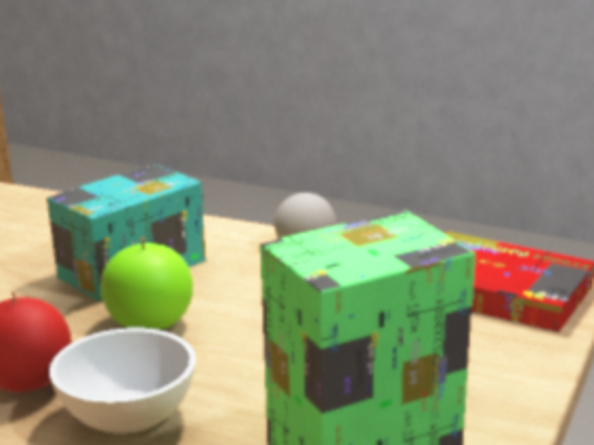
Question: distance from camera to the bowl at (122, 376)? (Unit: mm)
Answer: Approx. 756 mm

Question: Depth reading at the box at (366, 368)? (Unit: mm)
Answer: Approx. 571 mm

Question: Tell me how far into the scene pixel (406, 276) sits, measured from the camera. (Unit: mm)
Answer: Approx. 562 mm

Question: Tell me the distance between pixel (26, 387) and the box at (366, 368). (Unit: mm)
Answer: Approx. 286 mm

Question: What is the distance between the camera and pixel (26, 387)? (Unit: mm)
Answer: Approx. 741 mm

Question: What's the depth of pixel (179, 202) in this frame? (Unit: mm)
Answer: Approx. 920 mm

